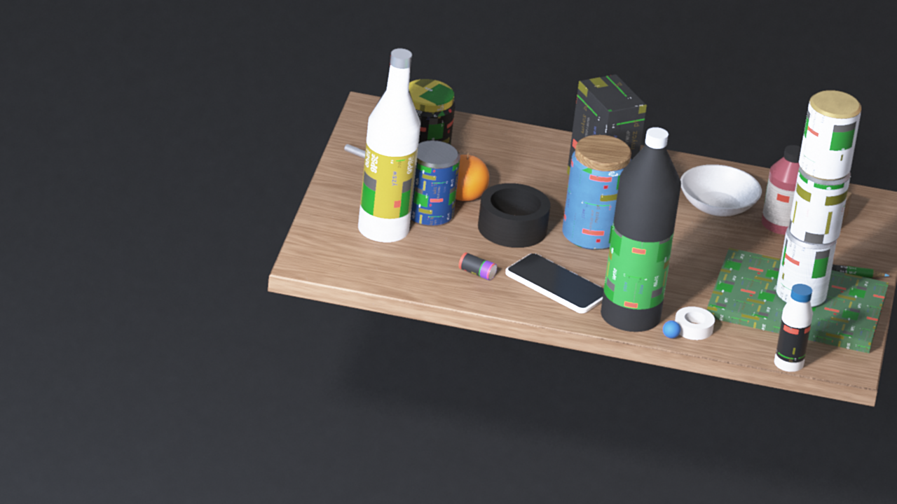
Query: depth of the can at (830, 135)
Options: 248cm | 531cm | 116cm | 1136cm
Result: 531cm
Query: Depth reading at the bottle at (642, 238)?
Options: 532cm | 378cm
Result: 532cm
Query: How far is the spot at pixel (453, 213) from where the picture was taken?
Options: 148cm | 1095cm | 288cm | 561cm
Result: 561cm
Query: Say the depth of the phone at (556, 283).
Options: 549cm | 1575cm | 930cm
Result: 549cm
Query: What's the straight distance from the spot at pixel (565, 263) over to the can at (830, 135)?
Options: 81cm | 138cm | 28cm | 47cm
Result: 47cm
Query: Is the spot at pixel (383, 353) out past 1600cm from the camera?
Options: No | Yes
Result: No
Query: Please give distance of the phone at (556, 283) from the spot at pixel (453, 213).
Options: 22cm | 43cm
Result: 22cm
